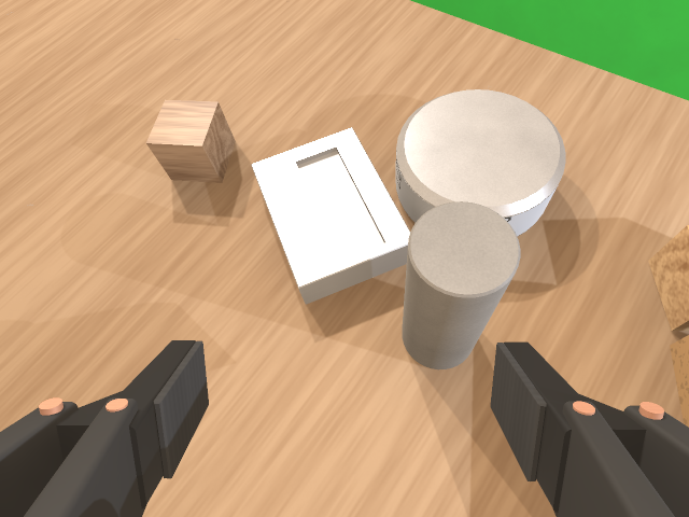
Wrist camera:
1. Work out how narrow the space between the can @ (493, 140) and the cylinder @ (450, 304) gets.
Around 3.2 cm
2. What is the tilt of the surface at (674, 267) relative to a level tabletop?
Around 90 deg
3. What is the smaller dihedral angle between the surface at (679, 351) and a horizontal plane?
Around 90 deg
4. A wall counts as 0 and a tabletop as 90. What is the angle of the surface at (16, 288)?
Around 90 deg
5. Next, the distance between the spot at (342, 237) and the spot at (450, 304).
Around 9.9 cm
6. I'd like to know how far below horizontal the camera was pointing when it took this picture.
Around 62 deg
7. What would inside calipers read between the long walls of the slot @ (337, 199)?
Around 2.5 cm
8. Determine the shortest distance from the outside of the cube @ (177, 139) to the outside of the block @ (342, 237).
Around 2.4 cm
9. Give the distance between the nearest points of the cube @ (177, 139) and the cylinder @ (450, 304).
Around 14.0 cm
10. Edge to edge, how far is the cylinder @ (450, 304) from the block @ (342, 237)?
Around 2.4 cm
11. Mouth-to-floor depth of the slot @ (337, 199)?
Around 0.3 cm
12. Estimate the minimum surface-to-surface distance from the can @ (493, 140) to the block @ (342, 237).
Around 0.8 cm
